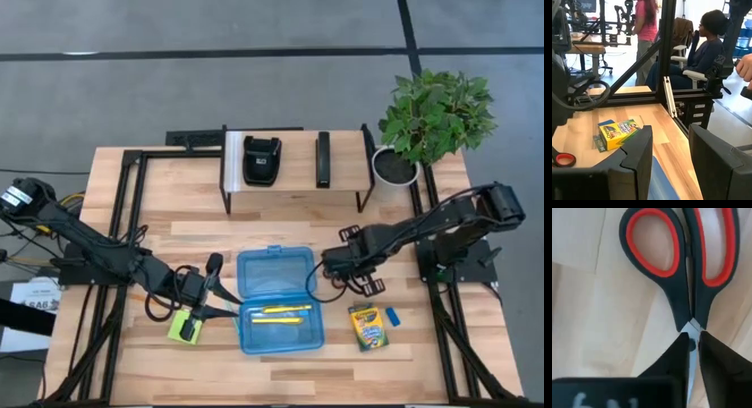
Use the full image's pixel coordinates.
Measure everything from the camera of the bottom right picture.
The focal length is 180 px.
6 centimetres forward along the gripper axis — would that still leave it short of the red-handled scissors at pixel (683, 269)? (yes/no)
no
